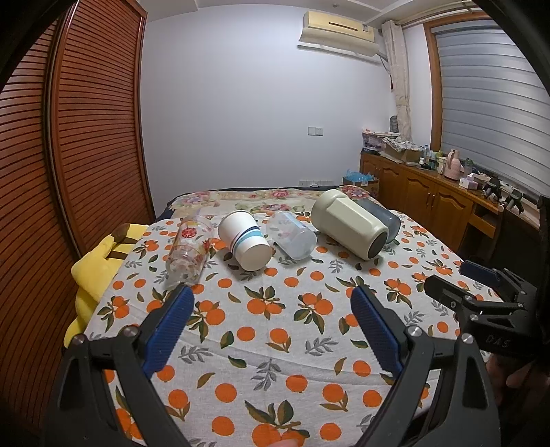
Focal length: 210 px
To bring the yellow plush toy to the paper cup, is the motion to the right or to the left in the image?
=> right
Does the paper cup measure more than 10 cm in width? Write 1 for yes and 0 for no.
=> 0
